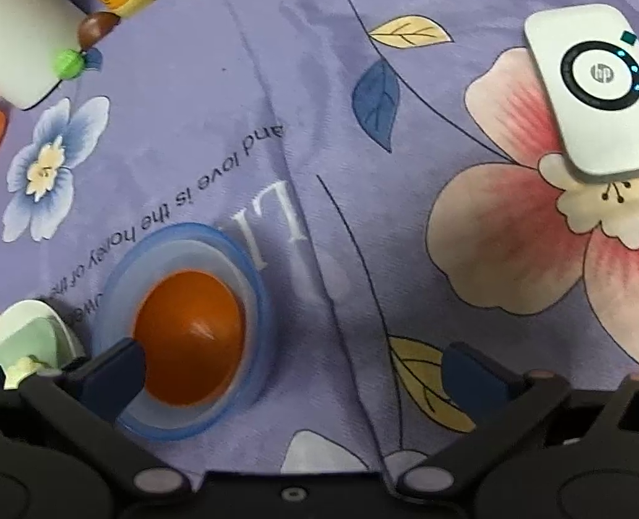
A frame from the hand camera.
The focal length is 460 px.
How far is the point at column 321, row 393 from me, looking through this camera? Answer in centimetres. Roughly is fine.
21 centimetres
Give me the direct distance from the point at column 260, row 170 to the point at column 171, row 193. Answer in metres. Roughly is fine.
0.07 metres
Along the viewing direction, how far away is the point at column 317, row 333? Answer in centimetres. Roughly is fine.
22 centimetres
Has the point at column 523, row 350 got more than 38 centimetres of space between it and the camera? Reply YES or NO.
NO
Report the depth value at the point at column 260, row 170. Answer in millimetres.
261 millimetres
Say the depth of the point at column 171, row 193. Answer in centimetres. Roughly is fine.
29 centimetres
